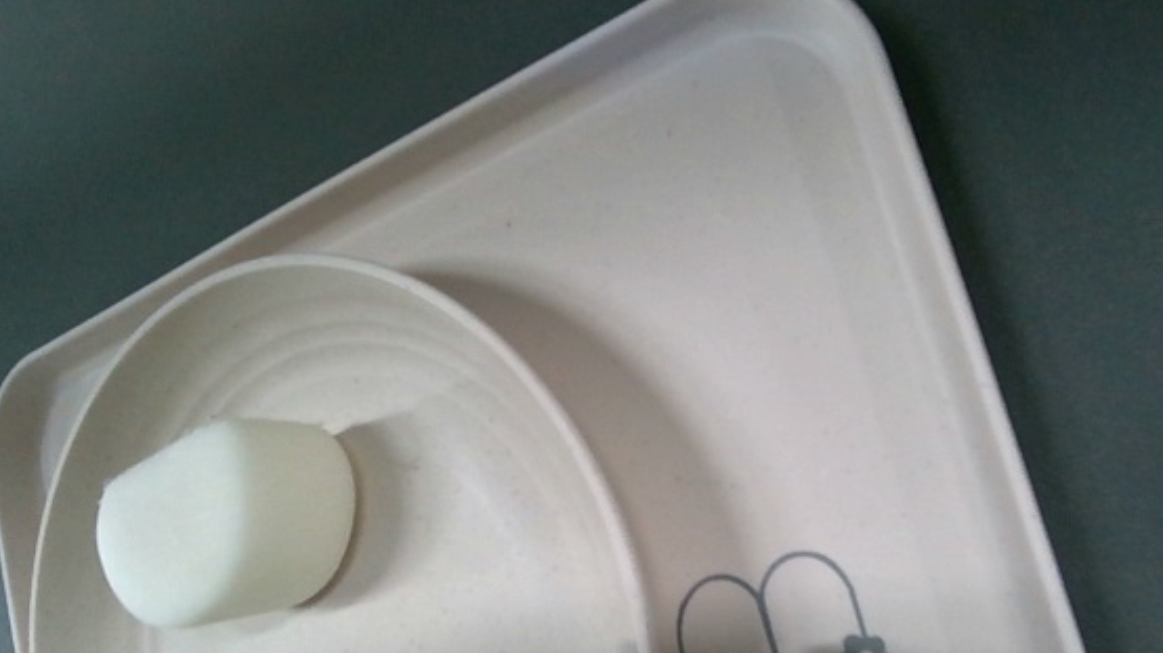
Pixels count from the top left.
The plate at pixel [488, 534] lies at roughly 198 millimetres from the camera.
The Euclidean distance from the plate at pixel [488, 534] to the tray at pixel [823, 324] measures 94 millimetres.
A grasp on the bun at pixel [225, 521] requires a jaw opening of about 61 millimetres.
Relative to the camera, the tray at pixel [823, 324] sits at a depth of 168 millimetres.
